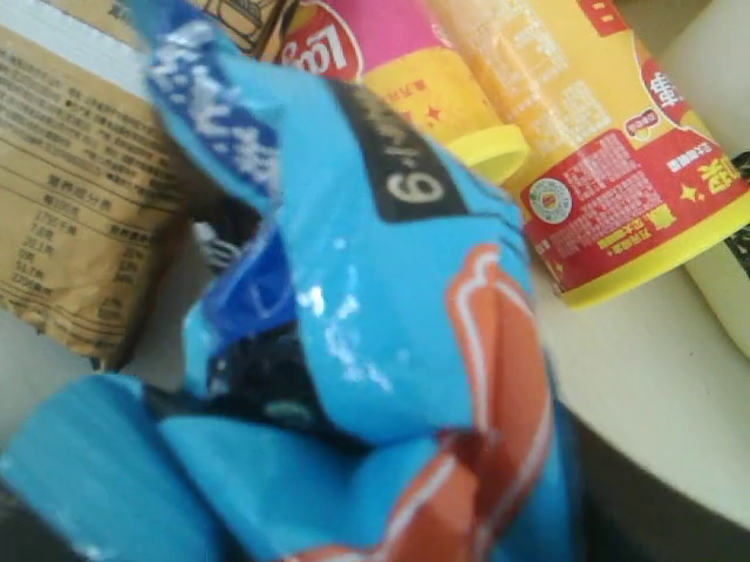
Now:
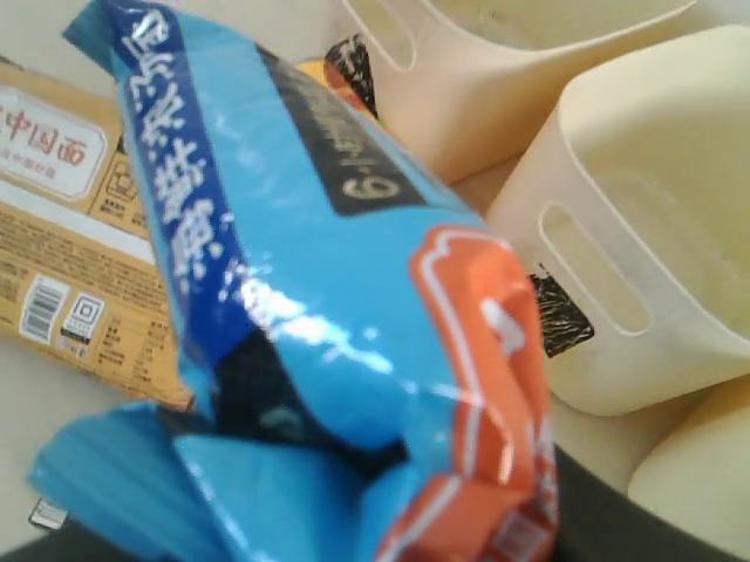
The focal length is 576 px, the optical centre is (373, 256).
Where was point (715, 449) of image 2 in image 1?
out of view
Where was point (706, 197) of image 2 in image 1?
out of view
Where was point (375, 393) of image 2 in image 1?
moved
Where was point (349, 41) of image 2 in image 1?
out of view
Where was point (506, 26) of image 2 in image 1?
out of view
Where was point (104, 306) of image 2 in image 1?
out of view
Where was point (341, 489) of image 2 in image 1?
on the gripper
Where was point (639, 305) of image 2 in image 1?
out of view
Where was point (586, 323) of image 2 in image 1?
out of view
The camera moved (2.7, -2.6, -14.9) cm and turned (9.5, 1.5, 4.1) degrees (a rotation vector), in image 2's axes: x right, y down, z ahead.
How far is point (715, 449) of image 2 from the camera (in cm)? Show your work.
Same point in image 1: out of view, so can't triangulate
Depth by eye ≈ 30.0 cm
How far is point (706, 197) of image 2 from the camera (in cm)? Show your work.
Same point in image 1: out of view, so can't triangulate
Depth by eye ≈ 47.9 cm
